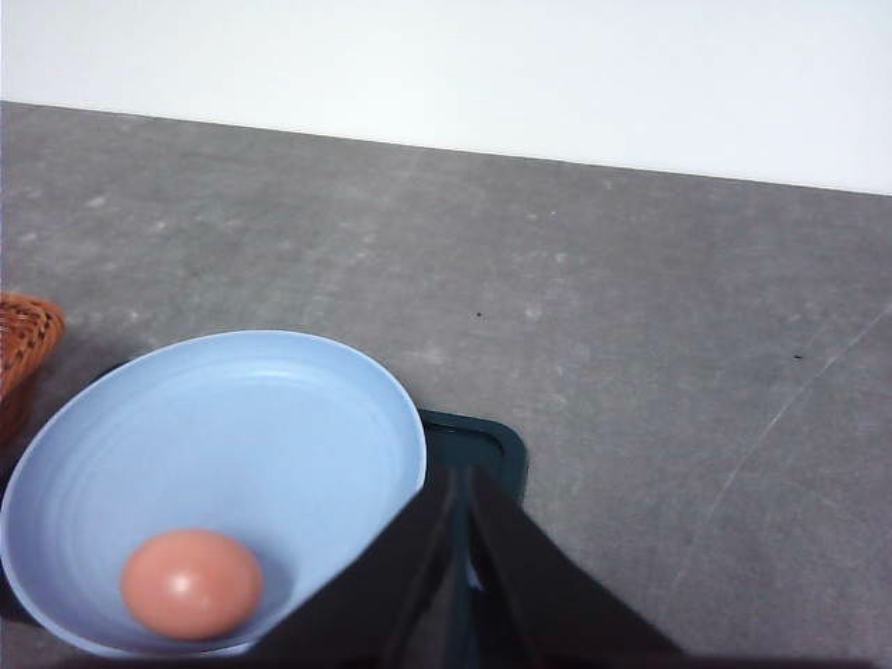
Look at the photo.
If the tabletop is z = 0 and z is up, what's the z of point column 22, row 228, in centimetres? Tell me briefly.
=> It's 0.0 centimeters up.
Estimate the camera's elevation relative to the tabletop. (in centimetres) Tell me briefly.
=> The camera is at 28.9 centimeters.
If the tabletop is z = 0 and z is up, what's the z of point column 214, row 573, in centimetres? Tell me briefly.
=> It's 4.5 centimeters up.
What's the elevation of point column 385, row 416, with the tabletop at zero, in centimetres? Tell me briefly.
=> Its height is 2.2 centimeters.
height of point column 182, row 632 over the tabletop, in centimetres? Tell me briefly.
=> It's 3.3 centimeters up.
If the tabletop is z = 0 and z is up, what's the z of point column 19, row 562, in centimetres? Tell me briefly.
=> Its height is 3.2 centimeters.
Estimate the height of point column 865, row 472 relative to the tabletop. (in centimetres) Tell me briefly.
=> Its height is 0.0 centimeters.
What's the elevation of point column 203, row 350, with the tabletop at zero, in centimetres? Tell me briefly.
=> Its height is 3.4 centimeters.
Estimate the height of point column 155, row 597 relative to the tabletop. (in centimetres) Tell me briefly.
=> It's 4.4 centimeters up.
